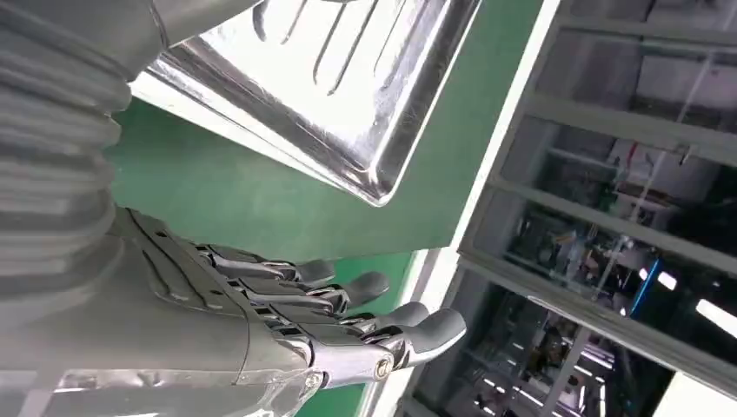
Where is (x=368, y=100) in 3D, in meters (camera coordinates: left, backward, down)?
(0.000, -0.239, -0.070)

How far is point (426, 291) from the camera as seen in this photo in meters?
2.808

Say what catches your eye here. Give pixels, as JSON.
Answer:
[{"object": "tray", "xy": [348, 95]}]

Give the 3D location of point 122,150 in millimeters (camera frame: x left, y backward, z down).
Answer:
(150, -228, -37)

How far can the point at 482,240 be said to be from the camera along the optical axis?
9.941 feet

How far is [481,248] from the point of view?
3032 millimetres

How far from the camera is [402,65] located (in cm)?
25.0

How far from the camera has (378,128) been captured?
251mm

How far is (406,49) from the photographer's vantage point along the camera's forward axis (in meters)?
0.247

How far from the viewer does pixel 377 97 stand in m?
0.243

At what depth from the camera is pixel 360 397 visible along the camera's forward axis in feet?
2.593

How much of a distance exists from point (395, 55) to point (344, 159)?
0.247 ft
